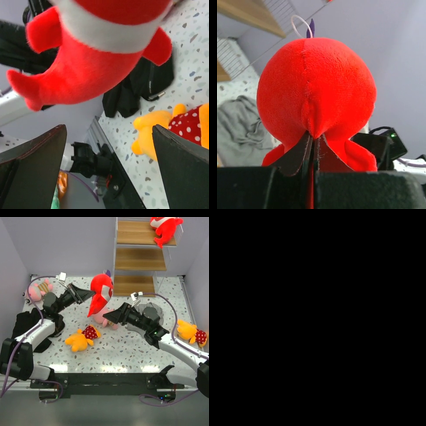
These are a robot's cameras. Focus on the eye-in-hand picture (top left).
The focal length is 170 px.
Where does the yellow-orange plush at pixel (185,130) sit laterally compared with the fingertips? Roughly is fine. Right 5 in.
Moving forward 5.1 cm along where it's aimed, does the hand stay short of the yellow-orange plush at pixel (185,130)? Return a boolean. True
